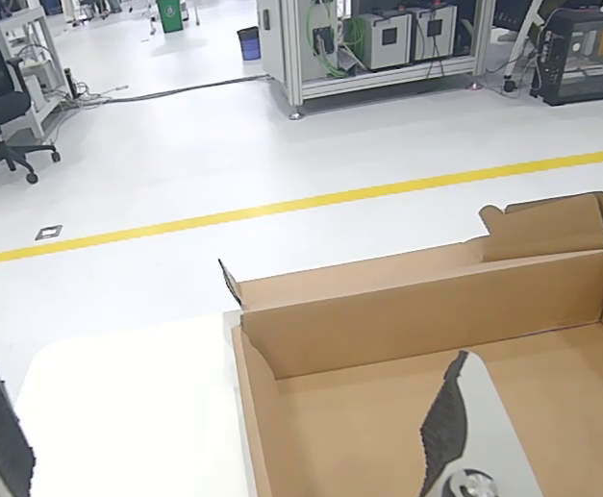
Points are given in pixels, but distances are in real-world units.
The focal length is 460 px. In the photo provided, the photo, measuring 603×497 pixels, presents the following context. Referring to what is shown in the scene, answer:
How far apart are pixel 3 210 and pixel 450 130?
98.91 inches

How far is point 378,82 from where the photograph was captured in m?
3.197

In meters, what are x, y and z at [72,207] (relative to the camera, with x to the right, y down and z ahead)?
(-1.223, -0.242, 2.373)

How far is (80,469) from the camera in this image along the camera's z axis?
12.86 inches

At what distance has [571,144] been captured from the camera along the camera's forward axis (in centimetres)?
249.9

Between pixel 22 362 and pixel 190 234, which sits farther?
pixel 190 234

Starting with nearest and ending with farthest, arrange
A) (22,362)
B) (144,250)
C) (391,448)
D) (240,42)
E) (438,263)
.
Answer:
(391,448) < (438,263) < (22,362) < (144,250) < (240,42)

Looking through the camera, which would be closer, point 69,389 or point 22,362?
point 69,389

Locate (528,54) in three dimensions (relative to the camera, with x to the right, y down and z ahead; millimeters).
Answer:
(1381, -1183, 3300)

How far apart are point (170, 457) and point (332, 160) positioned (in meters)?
2.304

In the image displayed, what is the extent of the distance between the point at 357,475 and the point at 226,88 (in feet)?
12.697

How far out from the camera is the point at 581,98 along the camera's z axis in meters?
2.970

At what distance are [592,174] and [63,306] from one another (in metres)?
2.278

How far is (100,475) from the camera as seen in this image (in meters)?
0.323

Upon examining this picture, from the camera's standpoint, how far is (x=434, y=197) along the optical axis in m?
2.136

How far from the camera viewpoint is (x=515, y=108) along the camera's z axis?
2.934 m

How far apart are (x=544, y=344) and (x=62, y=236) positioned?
219.2 centimetres

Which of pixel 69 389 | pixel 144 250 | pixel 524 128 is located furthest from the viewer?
pixel 524 128

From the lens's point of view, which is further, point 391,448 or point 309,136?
point 309,136

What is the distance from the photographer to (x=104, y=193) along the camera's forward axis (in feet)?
8.117

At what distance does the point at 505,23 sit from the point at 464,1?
11.66 inches

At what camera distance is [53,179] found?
106.33 inches

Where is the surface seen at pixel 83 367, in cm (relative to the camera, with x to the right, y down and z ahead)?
(-21.6, 11.6, 42.1)
